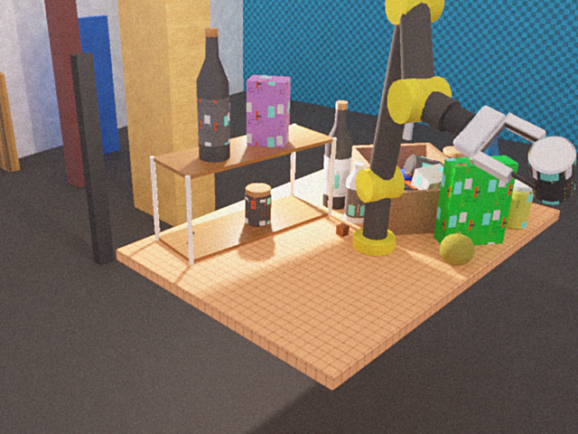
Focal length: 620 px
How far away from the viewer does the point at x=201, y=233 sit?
5.2ft
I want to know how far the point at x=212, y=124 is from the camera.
4.6ft
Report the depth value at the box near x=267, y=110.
5.0ft
